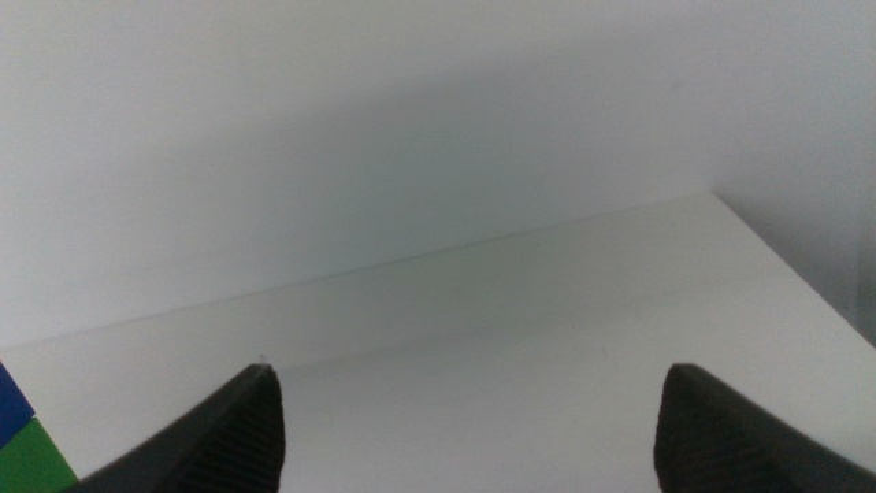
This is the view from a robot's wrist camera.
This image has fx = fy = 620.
how far forward along the gripper's axis is the green cube relative to the finger tips
Answer in metres. Reply in plain English.
Roughly 0.169 m ahead of the tips.
From the wrist cam's point of view, where is the green cube relative to the gripper's aim, horizontally and vertically, in metres? Reply in plain English.
0.224 m to the left and 0.158 m down, roughly.
